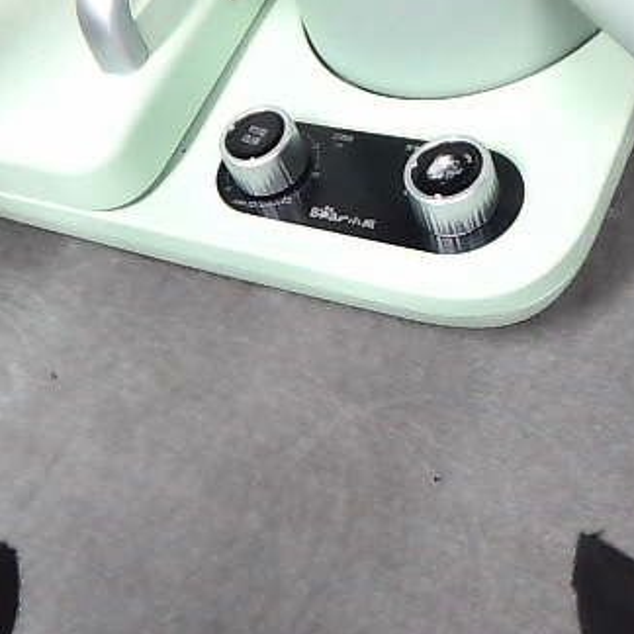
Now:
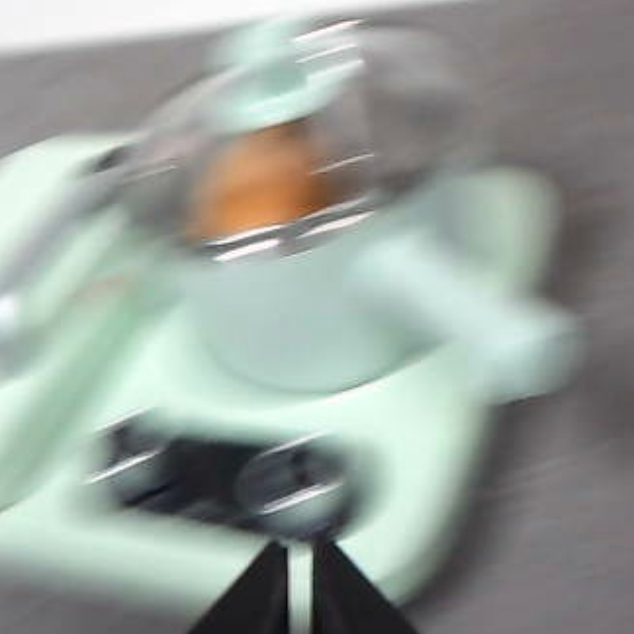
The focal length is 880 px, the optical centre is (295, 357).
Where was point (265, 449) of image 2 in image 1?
[403, 150]
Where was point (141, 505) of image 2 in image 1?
[274, 204]
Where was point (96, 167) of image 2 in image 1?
out of view
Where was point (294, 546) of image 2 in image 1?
[434, 251]
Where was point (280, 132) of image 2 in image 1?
out of view
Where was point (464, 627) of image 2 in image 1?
[597, 339]
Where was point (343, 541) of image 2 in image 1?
[485, 247]
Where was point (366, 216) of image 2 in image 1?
out of view
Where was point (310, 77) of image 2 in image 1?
out of view
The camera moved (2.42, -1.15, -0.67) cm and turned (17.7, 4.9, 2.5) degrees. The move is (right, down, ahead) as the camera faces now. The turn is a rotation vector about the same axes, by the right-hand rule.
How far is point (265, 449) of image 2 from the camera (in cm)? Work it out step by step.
In image 1: (403, 150)
Lens distortion: small
Corrected for the turn = (403, 150) rotated by (-17.7, -4.9, -2.5) degrees = (322, 423)
Shift in x = 322 − 265 = 57 px
Pixels from centre = 322 − 295 = 27 px
Depth = (focal length × move right − pixels from centre × move ahead) / shift = (880 × 2.42 − 27 × (-0.67)) / 57 = (2129.6 − (-18.09)) / 57 = 2147.69 / 57 = 37.7 cm
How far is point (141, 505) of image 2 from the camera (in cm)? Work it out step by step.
In image 1: (274, 204)
Lens distortion: small
Corrected for the turn = (274, 204) rotated by (-17.7, -4.9, -2.5) degrees = (197, 481)
Shift in x = 197 − 141 = 56 px
Pixels from centre = 197 − 295 = -98 px
Depth = (focal length × move right − pixels from centre × move ahead) / shift = (880 × 2.42 − (-98) × (-0.67)) / 56 = (2129.6 − 65.66) / 56 = 2063.94 / 56 = 36.9 cm
